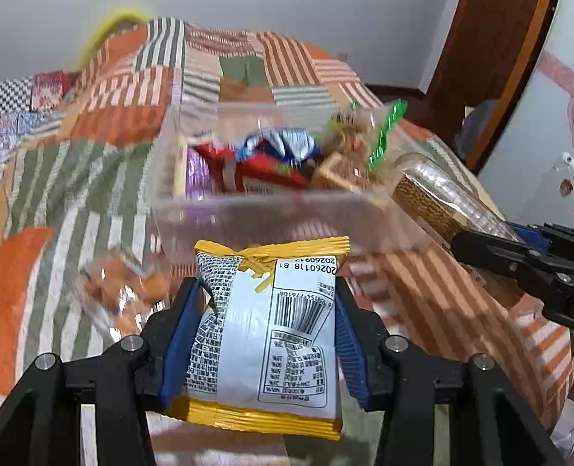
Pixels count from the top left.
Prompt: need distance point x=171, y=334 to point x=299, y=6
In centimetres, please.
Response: 177.0 cm

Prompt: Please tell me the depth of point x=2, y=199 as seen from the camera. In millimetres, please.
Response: 256 mm

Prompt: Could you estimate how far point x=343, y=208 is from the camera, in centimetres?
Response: 22.9 cm

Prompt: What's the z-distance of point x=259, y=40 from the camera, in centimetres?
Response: 68.3 cm

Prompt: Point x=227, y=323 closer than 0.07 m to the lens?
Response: No

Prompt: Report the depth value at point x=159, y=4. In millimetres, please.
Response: 1050 mm

